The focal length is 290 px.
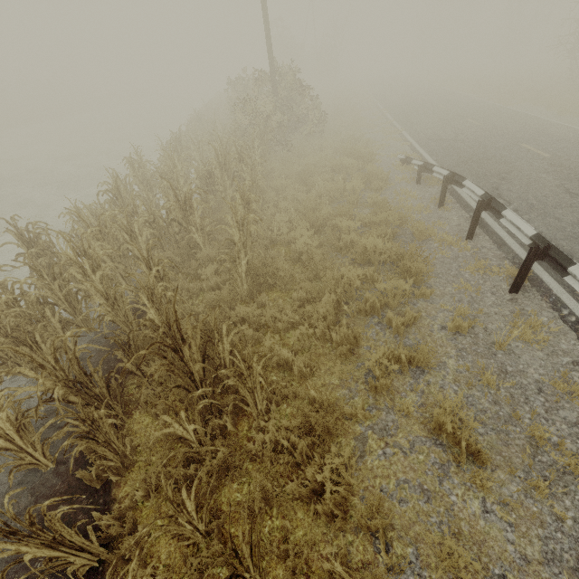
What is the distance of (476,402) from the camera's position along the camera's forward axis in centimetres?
374

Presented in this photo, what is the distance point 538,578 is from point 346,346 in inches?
115

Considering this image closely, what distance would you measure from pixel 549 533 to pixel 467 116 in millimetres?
19994

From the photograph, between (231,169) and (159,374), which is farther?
(231,169)

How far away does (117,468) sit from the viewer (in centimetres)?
350

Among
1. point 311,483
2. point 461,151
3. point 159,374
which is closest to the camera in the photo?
point 311,483

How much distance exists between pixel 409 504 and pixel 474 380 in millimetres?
1912

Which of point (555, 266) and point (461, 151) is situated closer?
point (555, 266)

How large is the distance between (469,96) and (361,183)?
2191 cm

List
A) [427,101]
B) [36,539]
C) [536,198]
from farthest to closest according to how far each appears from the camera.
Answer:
1. [427,101]
2. [536,198]
3. [36,539]

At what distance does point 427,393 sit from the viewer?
389cm

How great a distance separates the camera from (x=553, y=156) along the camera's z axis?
394 inches

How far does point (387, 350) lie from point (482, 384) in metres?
1.28

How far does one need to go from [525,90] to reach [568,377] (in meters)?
29.0

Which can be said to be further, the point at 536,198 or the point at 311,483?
the point at 536,198

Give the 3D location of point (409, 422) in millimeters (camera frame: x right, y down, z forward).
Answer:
(1495, 1665, 3611)

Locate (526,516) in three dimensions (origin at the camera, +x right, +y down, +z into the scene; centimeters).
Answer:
(231, 220, 281)

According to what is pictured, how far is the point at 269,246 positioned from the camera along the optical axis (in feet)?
24.2

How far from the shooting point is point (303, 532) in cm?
301

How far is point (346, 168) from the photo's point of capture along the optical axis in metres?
11.8

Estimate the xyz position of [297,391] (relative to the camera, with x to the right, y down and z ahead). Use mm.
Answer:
(111, 1467, 4172)

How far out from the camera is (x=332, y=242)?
7.17 metres
